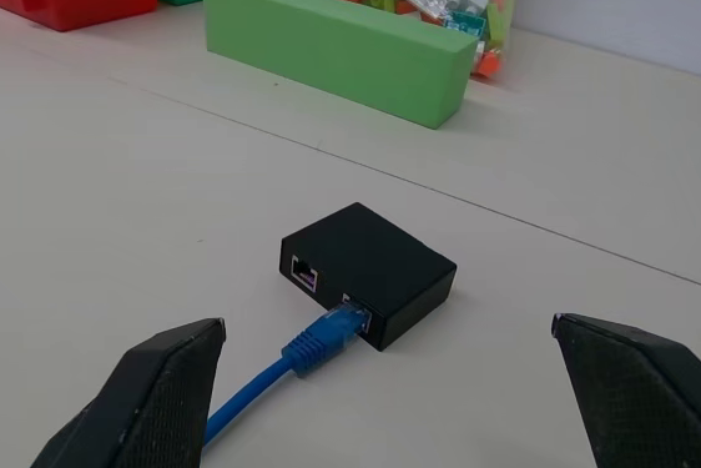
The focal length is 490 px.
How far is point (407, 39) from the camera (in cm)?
29.4
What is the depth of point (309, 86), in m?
0.343
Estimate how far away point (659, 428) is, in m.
0.069
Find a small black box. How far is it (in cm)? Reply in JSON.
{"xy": [351, 256], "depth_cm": 18.8}
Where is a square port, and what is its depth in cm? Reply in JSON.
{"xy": [303, 275], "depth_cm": 18.9}
